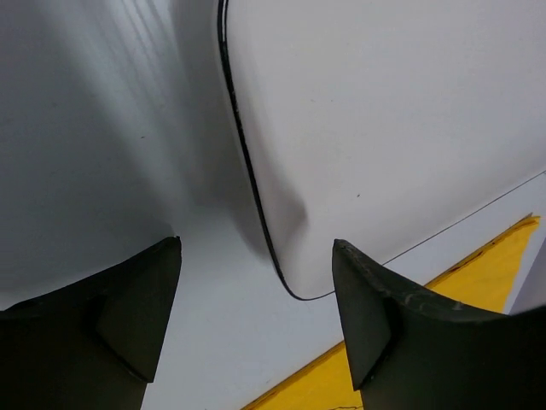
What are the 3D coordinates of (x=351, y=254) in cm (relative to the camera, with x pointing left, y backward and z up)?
(-3.0, -11.8, -1.6)

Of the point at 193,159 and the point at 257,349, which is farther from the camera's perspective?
the point at 257,349

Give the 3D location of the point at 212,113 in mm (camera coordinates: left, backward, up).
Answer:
(21, -128, 36)

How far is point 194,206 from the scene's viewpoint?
0.484 feet

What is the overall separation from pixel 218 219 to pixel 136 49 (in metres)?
0.079

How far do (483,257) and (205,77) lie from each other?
0.321m

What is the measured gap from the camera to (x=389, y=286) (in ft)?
0.294

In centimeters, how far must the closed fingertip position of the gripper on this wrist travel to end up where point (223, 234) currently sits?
2.2

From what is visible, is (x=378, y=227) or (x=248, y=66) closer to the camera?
(x=248, y=66)

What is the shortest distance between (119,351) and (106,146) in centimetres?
6.9

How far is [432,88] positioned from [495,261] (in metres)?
0.254

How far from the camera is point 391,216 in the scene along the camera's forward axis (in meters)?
0.219

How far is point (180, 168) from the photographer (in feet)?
0.442

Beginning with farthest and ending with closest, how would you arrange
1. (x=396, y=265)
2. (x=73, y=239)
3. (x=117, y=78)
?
(x=396, y=265) → (x=73, y=239) → (x=117, y=78)

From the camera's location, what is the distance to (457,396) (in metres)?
0.056

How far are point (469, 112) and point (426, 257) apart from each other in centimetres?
12.6

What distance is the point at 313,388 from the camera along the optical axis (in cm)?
31.5

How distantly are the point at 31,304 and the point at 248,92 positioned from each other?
0.321ft

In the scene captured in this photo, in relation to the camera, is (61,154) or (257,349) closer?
(61,154)

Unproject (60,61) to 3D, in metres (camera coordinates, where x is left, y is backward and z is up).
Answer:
(0.062, -0.099, 0.044)

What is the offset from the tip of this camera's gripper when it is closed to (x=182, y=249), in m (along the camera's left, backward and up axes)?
(0.034, -0.009, -0.003)

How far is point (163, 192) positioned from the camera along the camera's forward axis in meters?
0.137

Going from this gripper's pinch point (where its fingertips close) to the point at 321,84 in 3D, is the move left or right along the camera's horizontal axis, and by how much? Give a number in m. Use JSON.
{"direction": "right", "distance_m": 0.029}

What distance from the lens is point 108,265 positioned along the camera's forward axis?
14.5 centimetres

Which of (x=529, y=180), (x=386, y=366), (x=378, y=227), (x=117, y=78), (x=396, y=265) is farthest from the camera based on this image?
(x=529, y=180)

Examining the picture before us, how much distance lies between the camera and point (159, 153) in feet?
0.419

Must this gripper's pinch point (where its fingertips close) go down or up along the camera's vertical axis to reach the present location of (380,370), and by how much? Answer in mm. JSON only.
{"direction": "down", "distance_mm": 24}
